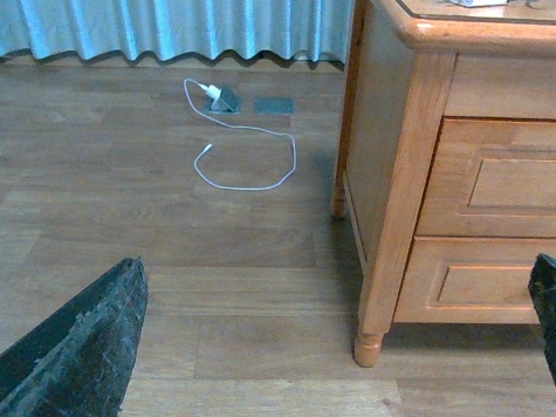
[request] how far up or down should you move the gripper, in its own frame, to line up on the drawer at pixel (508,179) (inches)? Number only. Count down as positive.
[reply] 6.6
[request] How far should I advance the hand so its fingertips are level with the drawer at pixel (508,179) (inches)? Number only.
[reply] 13.5
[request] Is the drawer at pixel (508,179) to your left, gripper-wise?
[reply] Nope
